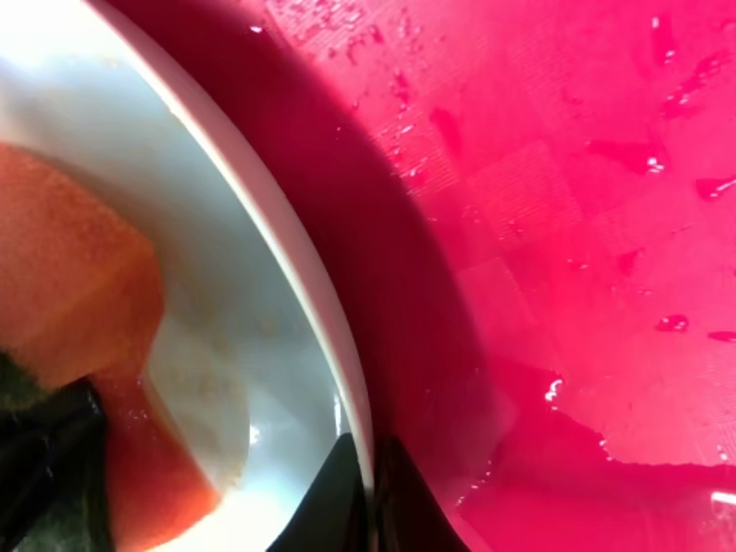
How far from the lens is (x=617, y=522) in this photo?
0.086m

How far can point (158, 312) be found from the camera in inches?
3.90

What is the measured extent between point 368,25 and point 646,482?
8.3 centimetres

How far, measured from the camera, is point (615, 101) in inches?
2.37

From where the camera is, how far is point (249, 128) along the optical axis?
79mm

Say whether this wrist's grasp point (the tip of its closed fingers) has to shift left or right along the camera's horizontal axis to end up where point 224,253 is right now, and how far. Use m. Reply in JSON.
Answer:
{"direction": "left", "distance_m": 0.025}

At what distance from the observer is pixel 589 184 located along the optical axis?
6.5 cm

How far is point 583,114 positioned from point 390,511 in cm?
5.7

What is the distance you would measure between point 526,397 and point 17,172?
0.097m

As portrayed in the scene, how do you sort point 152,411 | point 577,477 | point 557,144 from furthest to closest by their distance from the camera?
point 152,411 → point 577,477 → point 557,144

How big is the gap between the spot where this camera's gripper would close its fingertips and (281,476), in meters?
0.022

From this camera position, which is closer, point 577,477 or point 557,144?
point 557,144

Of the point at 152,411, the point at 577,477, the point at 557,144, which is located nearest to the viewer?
the point at 557,144

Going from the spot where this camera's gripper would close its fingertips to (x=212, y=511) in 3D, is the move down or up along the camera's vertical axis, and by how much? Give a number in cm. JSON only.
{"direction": "down", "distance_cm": 2.0}

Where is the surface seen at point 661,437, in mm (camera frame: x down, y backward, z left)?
(25, -77, -46)

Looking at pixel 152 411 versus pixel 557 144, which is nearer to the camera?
pixel 557 144

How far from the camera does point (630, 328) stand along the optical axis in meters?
0.071

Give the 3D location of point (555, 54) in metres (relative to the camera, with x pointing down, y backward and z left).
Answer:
(-0.027, -0.060, -0.023)

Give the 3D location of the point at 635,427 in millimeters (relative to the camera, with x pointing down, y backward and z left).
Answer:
(24, -77, -42)

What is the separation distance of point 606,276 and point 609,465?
0.034m

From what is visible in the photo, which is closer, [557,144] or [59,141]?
[557,144]

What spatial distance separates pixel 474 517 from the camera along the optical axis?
0.097m

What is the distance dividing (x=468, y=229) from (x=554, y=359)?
25 mm

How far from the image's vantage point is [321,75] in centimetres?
7.1

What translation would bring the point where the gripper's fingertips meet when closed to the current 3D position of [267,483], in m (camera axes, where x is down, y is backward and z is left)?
(0.010, -0.012, 0.022)

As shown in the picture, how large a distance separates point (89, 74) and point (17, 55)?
0.60 inches

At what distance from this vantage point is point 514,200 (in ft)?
0.228
